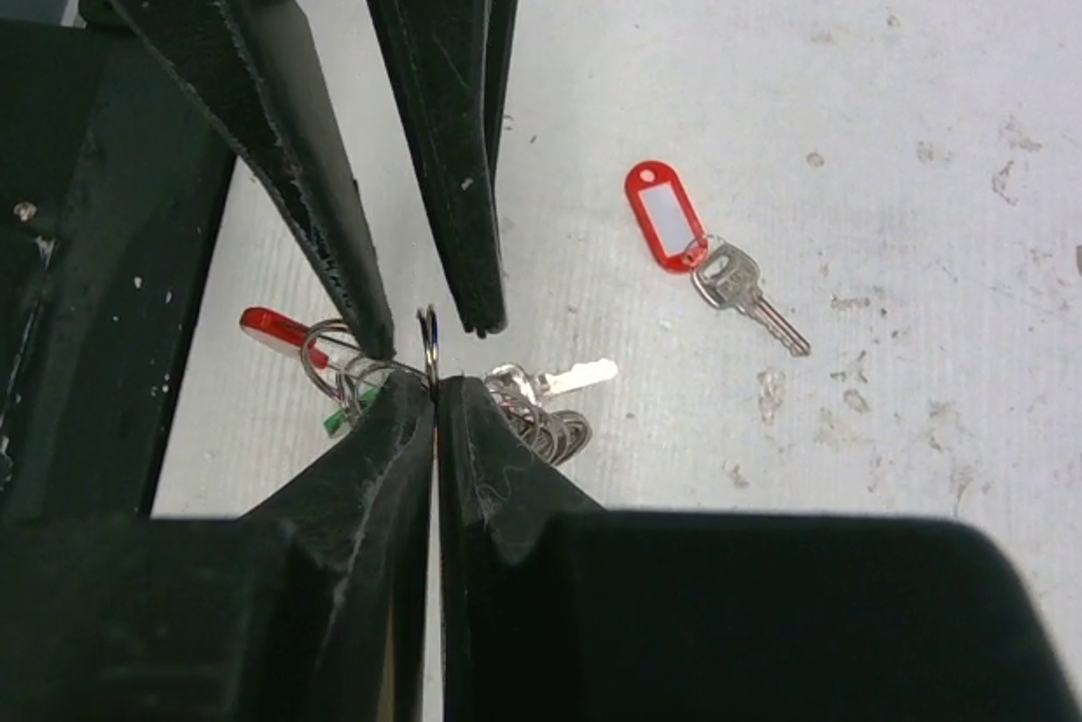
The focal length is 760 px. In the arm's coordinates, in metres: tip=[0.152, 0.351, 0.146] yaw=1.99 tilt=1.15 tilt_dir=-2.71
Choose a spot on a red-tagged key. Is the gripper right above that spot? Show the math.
Red-tagged key: pixel (287, 345)
Where the gripper would land: (449, 453)
Gap right in the picture ~ -0.063 m
Gap up in the picture ~ 0.041 m
Picture right, in the arm's axes = (cos(yaw), sin(yaw)) = (cos(1.99), sin(1.99)) = (-0.407, 0.913)
Picture up, in the arm's axes = (-sin(yaw), cos(yaw)) = (-0.913, -0.407)
Move = gap right * picture right + gap up * picture up = -0.063 * (-0.407, 0.913) + 0.041 * (-0.913, -0.407) = (-0.012, -0.074) m
New position = tip + move = (0.152, 0.351) + (-0.012, -0.074) = (0.140, 0.277) m
Length of the move = sqrt((-0.012)**2 + (-0.074)**2) = 0.075 m
Lined up (within 0.02 m)? 0.075 >= 0.02, so no
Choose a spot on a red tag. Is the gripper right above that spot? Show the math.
Red tag: pixel (668, 219)
Where the gripper would land: (449, 453)
Gap right in the picture ~ 0.089 m
Gap up in the picture ~ 0.092 m
Picture right, in the arm's axes = (cos(yaw), sin(yaw)) = (cos(1.99), sin(1.99)) = (-0.407, 0.913)
Picture up, in the arm's axes = (-sin(yaw), cos(yaw)) = (-0.913, -0.407)
Move = gap right * picture right + gap up * picture up = 0.089 * (-0.407, 0.913) + 0.092 * (-0.913, -0.407) = (-0.120, 0.044) m
New position = tip + move = (0.152, 0.351) + (-0.120, 0.044) = (0.032, 0.395) m
Length of the move = sqrt((-0.120)**2 + 0.044**2) = 0.128 m
Lined up (within 0.02 m)? 0.128 >= 0.02, so no
